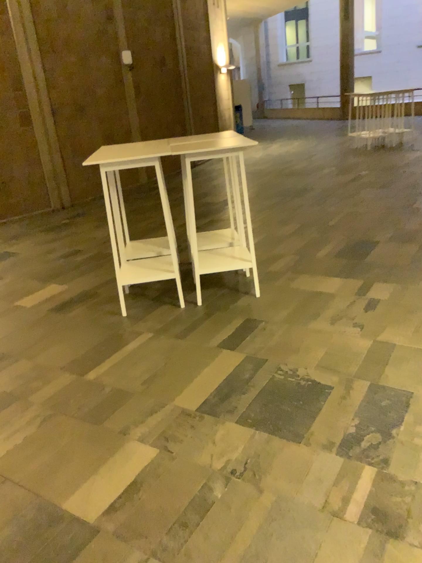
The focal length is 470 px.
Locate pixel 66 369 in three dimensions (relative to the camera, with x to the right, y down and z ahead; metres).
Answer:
(-0.90, 0.59, 2.94)

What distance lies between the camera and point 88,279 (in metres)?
4.42

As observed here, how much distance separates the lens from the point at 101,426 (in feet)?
7.78

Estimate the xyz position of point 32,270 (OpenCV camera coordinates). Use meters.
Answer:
(-1.81, -0.05, 4.80)

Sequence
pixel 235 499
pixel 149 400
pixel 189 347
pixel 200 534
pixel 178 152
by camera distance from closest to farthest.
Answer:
pixel 200 534 < pixel 235 499 < pixel 149 400 < pixel 189 347 < pixel 178 152

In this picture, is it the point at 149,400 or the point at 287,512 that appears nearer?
the point at 287,512

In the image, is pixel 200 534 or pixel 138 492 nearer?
pixel 200 534

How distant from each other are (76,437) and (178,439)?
20.2 inches

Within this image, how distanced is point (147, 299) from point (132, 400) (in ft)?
4.54

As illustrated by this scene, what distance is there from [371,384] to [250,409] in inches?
25.7

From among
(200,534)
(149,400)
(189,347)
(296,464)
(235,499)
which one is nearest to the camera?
(200,534)

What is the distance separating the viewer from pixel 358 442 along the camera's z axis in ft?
6.83

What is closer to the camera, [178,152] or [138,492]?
[138,492]

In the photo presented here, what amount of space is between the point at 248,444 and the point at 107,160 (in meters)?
2.21

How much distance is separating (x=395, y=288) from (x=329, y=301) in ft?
1.73

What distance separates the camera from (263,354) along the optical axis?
2.87 meters

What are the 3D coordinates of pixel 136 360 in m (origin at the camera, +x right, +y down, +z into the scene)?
(-0.46, 0.54, 2.95)

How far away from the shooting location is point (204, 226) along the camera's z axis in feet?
15.4

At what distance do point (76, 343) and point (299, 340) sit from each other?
151 centimetres

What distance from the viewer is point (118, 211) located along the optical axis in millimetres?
3881

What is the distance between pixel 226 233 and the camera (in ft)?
14.2

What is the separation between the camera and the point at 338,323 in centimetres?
312

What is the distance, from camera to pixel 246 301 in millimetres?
3592
